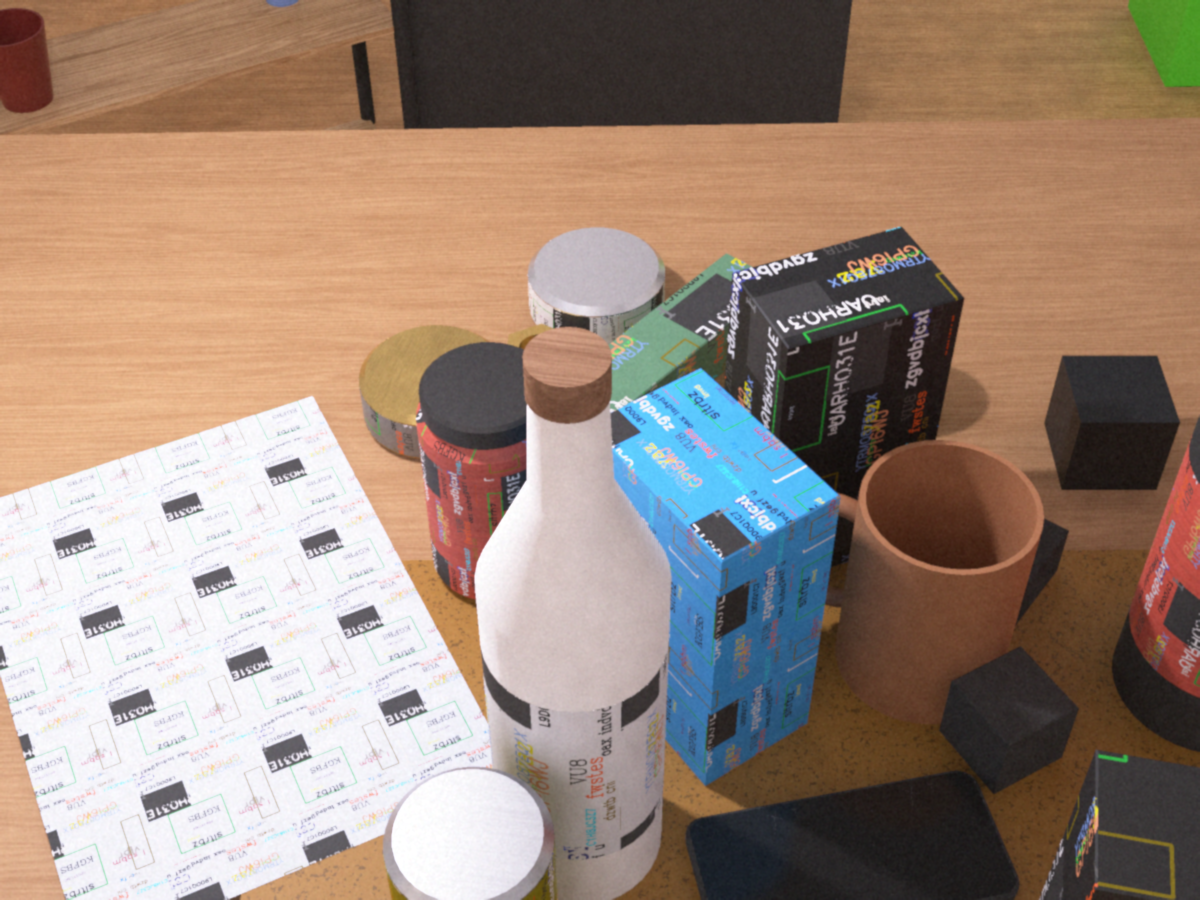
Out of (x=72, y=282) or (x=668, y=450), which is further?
(x=72, y=282)

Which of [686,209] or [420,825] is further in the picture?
[686,209]

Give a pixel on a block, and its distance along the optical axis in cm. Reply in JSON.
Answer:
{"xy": [1110, 422], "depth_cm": 87.9}

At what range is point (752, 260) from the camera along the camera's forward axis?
1061 millimetres

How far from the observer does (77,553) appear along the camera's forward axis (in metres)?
0.884

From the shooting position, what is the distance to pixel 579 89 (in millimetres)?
2209

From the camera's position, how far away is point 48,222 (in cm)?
109.3

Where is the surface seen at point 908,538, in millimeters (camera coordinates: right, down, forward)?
(157, 45, 826)

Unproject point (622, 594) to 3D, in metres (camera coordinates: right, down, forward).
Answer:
(0.008, 0.053, 0.600)

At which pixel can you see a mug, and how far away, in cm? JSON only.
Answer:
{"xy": [921, 605], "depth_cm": 74.1}

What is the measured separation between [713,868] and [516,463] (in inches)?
8.26

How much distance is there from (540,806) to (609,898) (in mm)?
125

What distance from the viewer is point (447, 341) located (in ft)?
3.133

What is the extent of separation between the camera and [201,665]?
831mm

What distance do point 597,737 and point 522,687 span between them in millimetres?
40

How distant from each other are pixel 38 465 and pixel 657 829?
0.434 meters

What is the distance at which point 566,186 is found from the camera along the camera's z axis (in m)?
1.118

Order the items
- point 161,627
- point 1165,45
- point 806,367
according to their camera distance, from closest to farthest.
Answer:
point 806,367
point 161,627
point 1165,45

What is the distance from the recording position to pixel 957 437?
0.946 meters
